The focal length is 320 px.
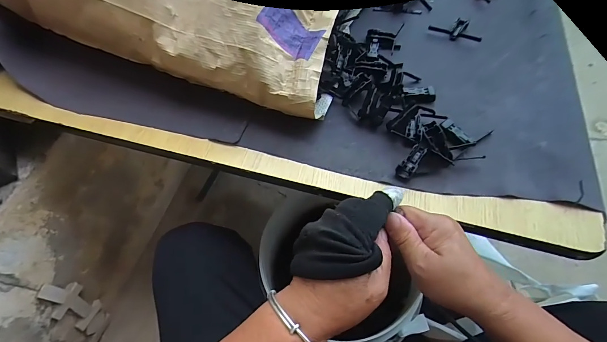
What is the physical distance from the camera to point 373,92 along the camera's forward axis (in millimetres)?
433

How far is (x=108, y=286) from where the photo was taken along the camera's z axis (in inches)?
30.90

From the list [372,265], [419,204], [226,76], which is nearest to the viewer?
[372,265]

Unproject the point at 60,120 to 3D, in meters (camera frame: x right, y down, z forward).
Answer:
(-0.361, -0.074, 0.472)

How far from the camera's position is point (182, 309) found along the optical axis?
1.455 feet

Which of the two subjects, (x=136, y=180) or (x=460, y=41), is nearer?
(x=460, y=41)

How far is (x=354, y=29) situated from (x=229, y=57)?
0.255 m

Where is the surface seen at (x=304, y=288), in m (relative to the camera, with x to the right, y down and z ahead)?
(0.001, 0.097, 0.263)

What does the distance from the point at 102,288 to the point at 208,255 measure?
1.572 feet

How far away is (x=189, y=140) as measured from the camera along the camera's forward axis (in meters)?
0.440

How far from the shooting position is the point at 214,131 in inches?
17.40

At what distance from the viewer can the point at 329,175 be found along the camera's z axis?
0.402m

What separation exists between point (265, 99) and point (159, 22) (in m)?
0.171

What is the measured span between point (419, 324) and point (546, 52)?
501 mm

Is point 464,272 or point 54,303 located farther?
point 54,303

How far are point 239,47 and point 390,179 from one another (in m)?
0.249

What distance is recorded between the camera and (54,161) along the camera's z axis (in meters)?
0.574

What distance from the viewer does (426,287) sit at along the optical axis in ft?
0.861

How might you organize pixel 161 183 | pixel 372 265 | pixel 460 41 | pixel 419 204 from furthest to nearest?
1. pixel 161 183
2. pixel 460 41
3. pixel 419 204
4. pixel 372 265

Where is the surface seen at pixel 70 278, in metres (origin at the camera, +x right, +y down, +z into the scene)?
(-0.493, 0.228, 0.672)

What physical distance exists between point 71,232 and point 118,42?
41.6cm

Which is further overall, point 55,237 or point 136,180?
point 136,180

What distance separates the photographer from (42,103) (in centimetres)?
48.7
